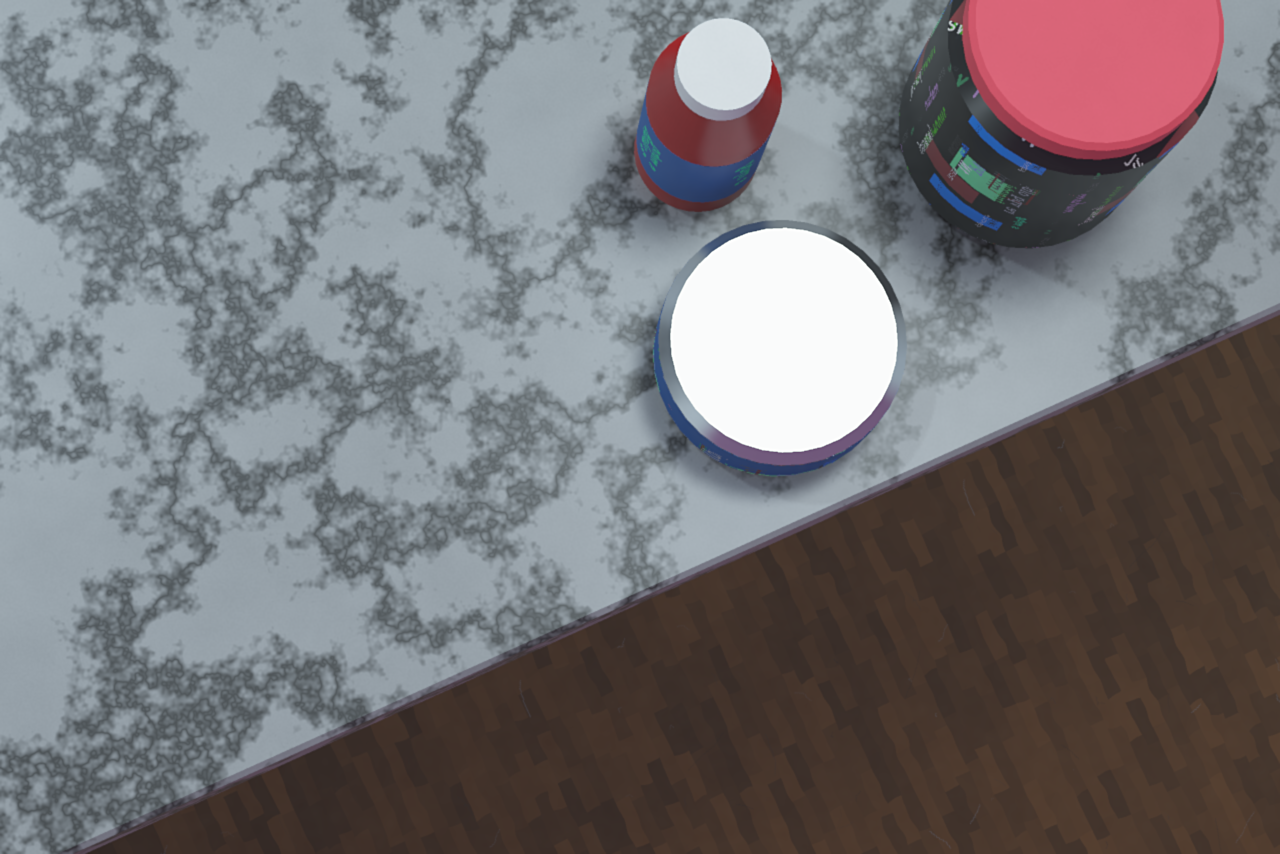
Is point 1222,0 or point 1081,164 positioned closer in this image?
point 1081,164

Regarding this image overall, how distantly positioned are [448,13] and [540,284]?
103 millimetres

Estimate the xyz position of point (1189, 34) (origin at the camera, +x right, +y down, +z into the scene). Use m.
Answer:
(0.172, -0.123, 0.916)

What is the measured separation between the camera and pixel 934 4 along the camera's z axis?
3.447ft

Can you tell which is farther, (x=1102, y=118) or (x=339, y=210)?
(x=339, y=210)

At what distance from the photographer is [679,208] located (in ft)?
3.385

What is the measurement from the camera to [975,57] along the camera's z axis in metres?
0.913

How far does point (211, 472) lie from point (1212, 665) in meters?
0.947

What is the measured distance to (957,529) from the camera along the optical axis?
1805 millimetres

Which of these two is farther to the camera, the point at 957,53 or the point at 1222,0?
the point at 1222,0

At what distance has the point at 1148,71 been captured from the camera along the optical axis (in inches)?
35.97

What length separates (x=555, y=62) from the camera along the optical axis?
103.9 cm

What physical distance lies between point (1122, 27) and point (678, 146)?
14.8 cm

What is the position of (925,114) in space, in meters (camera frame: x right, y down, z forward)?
(0.096, -0.105, 0.983)

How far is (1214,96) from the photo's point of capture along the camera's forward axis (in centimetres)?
105.2

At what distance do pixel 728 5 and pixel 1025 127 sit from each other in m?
0.171

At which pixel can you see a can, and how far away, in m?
[779,347], 0.992 m

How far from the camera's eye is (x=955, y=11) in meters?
0.932
